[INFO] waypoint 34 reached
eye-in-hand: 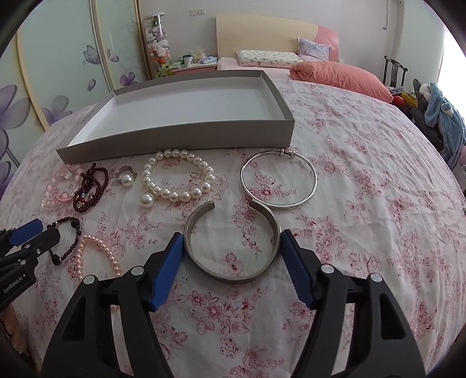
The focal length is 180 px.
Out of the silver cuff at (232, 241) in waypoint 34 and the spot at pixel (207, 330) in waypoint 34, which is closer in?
The spot at pixel (207, 330) in waypoint 34.
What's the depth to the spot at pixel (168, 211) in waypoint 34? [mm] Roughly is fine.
Approximately 140 millimeters.
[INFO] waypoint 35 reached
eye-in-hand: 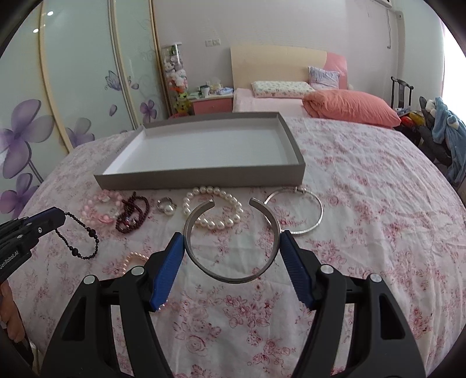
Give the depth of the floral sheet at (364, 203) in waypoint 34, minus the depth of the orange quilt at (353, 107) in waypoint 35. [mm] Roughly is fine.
-751 millimeters.
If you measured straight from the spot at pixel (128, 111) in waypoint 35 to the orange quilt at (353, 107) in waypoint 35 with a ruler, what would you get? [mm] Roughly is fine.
Approximately 1778 millimeters.
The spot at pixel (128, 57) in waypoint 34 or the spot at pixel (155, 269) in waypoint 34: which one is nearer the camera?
The spot at pixel (155, 269) in waypoint 34.
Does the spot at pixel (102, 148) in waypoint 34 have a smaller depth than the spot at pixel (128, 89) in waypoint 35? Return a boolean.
True
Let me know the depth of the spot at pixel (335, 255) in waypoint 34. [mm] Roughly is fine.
Approximately 111 millimeters.
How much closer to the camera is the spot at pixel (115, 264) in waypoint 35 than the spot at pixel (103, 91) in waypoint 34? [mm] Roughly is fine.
869 millimeters.
